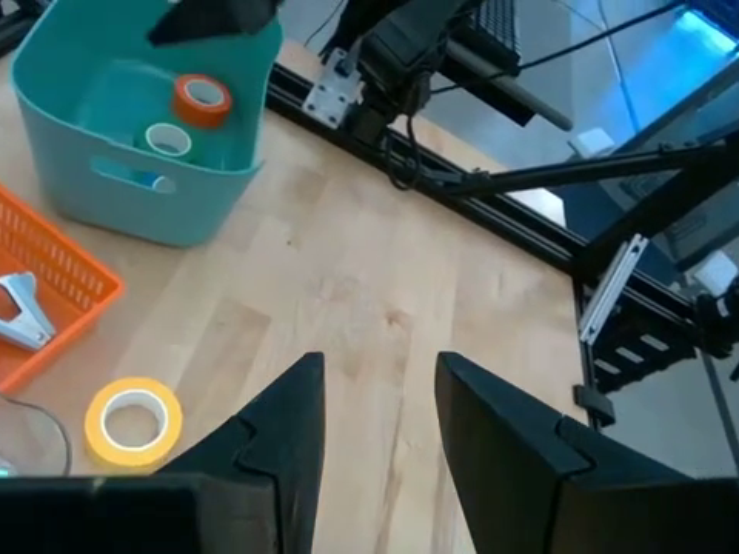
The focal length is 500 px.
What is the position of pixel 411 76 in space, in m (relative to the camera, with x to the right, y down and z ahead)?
(0.047, -0.228, 0.571)

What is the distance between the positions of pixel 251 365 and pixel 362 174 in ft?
1.04

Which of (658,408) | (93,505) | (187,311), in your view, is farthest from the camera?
(658,408)

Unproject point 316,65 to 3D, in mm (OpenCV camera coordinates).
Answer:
(-79, -310, 728)

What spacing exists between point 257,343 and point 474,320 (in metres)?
0.27

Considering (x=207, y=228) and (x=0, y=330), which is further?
(x=207, y=228)

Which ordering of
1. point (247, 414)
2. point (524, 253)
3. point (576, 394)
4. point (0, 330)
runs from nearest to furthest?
point (247, 414), point (0, 330), point (576, 394), point (524, 253)

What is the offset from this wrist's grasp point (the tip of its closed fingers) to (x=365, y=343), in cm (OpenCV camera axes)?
(-0.6, 4.5, 37.5)

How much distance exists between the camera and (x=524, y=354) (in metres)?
0.59

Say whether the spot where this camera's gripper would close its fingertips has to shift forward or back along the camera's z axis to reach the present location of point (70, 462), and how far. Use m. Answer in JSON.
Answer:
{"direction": "forward", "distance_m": 0.200}

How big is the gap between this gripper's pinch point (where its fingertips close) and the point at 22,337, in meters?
0.32

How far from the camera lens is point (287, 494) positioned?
64 millimetres

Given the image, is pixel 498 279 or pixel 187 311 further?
pixel 498 279

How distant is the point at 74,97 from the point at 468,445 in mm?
527

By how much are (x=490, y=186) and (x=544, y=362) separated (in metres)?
0.23

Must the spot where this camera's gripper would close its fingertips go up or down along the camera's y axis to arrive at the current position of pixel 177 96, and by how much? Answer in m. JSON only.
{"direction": "up", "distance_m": 0.215}

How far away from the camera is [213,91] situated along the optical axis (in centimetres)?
54.9

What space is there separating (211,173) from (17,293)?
159mm

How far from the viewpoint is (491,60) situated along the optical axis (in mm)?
863

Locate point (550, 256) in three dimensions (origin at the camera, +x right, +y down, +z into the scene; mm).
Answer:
(252, -29, 721)

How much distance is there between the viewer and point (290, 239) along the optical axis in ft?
1.69

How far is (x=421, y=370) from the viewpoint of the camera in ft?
1.64

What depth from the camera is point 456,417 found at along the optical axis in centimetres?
9.3

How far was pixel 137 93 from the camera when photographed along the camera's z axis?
52.3 centimetres

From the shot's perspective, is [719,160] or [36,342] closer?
[36,342]

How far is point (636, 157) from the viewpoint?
616 mm

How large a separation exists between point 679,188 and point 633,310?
0.21m
